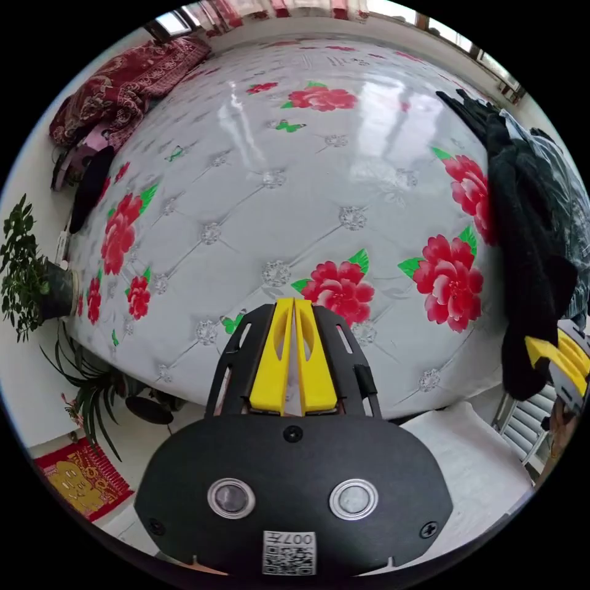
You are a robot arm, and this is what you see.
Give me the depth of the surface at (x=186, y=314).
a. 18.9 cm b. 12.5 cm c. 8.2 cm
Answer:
a. 18.9 cm
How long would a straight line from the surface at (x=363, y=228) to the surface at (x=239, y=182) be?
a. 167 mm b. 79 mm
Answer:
a. 167 mm
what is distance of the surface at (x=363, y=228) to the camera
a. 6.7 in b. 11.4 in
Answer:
a. 6.7 in
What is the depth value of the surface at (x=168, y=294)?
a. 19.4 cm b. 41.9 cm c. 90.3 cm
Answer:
a. 19.4 cm
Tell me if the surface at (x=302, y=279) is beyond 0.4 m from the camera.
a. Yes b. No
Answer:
b. No
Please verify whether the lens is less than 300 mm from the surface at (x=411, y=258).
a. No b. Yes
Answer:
b. Yes
